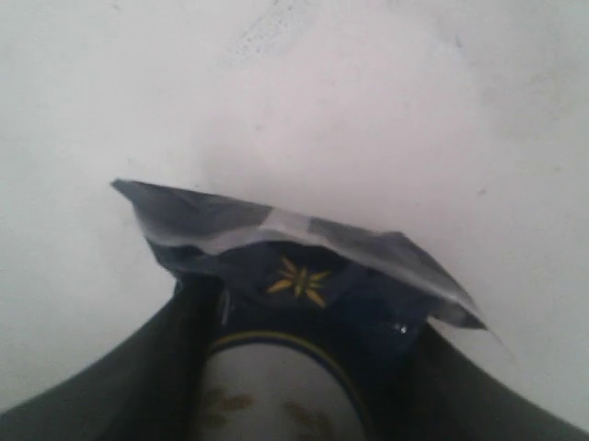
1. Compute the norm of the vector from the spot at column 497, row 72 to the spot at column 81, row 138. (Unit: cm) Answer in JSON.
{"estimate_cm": 11}
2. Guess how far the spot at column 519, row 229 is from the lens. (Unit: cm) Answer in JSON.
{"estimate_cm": 11}
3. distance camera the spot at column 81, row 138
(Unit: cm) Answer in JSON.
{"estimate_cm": 13}
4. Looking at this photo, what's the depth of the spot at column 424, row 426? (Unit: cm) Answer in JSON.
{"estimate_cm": 8}
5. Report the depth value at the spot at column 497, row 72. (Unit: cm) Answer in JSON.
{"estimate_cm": 11}
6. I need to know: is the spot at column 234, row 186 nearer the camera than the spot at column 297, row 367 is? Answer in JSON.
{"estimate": false}
